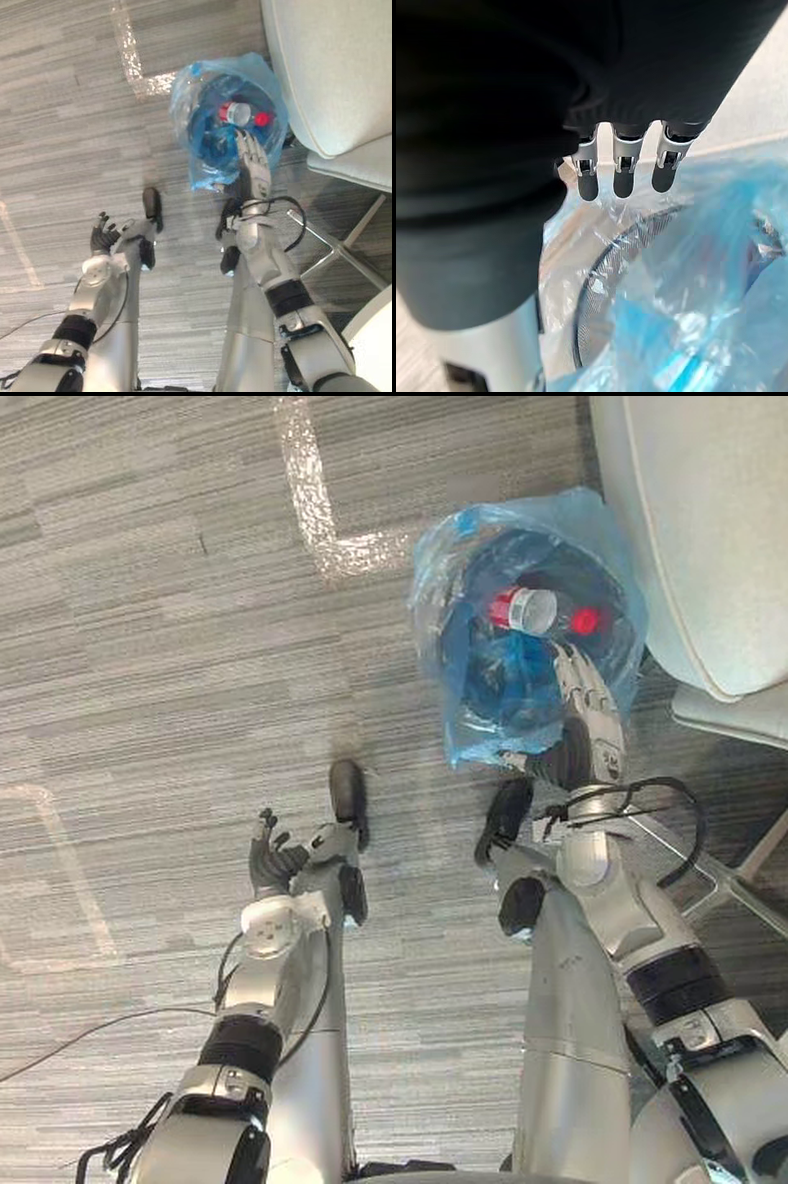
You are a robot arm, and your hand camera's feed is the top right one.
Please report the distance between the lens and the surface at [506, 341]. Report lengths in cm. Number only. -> 6.4
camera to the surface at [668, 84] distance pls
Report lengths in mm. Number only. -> 65
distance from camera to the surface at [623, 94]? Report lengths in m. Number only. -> 0.067
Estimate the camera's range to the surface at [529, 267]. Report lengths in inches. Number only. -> 2.5
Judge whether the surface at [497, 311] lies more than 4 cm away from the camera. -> Yes
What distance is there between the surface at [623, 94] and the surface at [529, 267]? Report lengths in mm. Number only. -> 52
